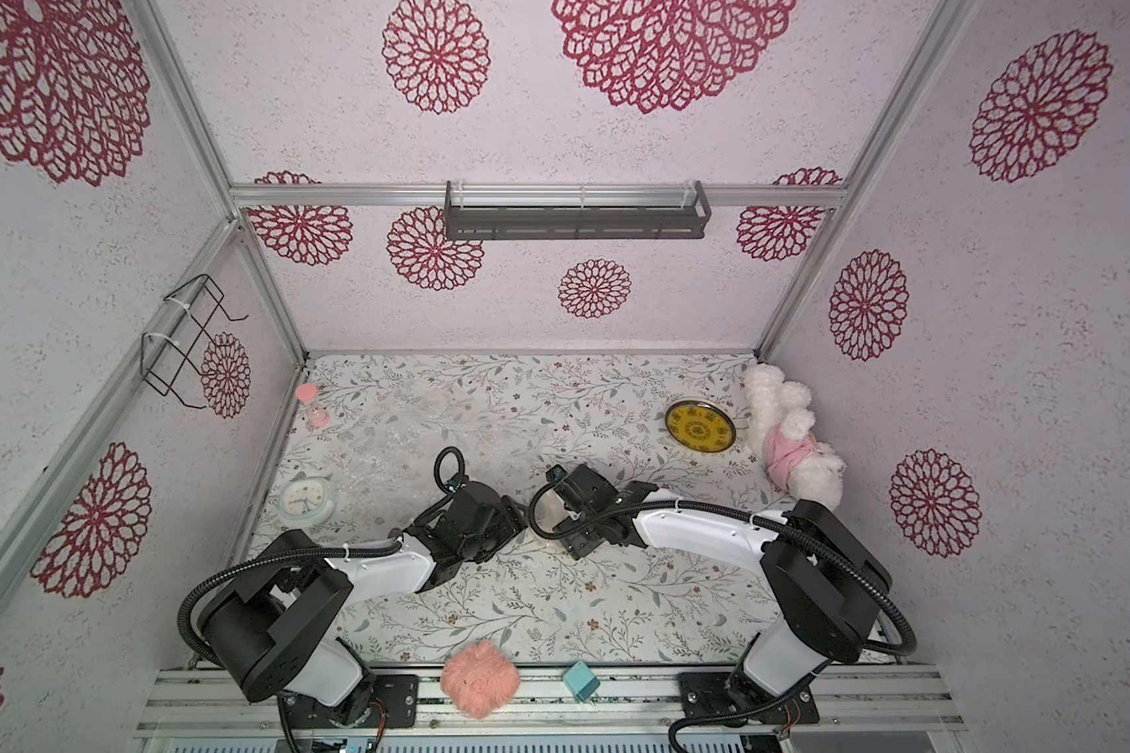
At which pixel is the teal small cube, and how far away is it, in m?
(581, 680), 0.760 m
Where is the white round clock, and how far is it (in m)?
(308, 501), 0.945 m
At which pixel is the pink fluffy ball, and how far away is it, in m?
(480, 679), 0.723 m
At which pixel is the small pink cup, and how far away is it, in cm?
(318, 417), 108.3 cm
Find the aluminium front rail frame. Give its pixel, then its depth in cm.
(188, 700), 77.1 cm
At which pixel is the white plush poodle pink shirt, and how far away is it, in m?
(782, 421), 0.938 m
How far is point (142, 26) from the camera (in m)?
0.727
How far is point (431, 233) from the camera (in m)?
1.029
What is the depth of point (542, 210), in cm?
95.1
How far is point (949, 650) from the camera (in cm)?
76.0
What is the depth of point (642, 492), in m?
0.653
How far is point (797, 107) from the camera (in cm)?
84.5
